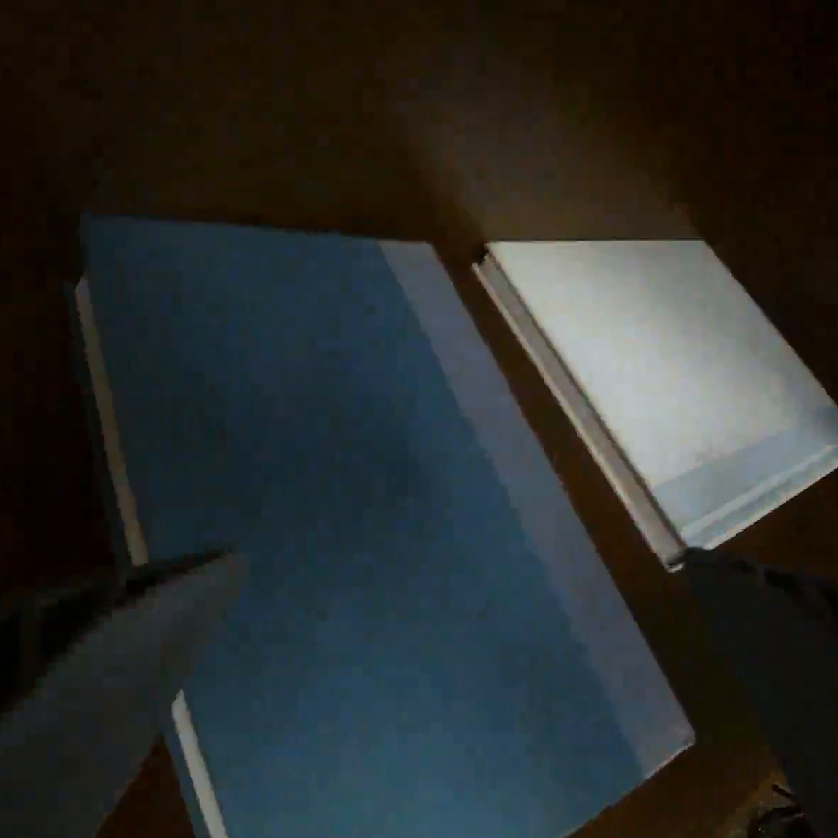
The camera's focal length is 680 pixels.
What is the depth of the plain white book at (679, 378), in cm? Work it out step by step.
True span ≈ 18.5 cm
Opposite edges: (587, 241), (769, 513)
Span in the image = √((769 − 587)² + (513 − 241)²) = 327 px
Distance = focal length × true span / span in the image = 680 × 18.5 / 327 = 38.5 cm
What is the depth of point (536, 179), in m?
0.347
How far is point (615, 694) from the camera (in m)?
0.220
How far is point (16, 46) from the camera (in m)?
0.172
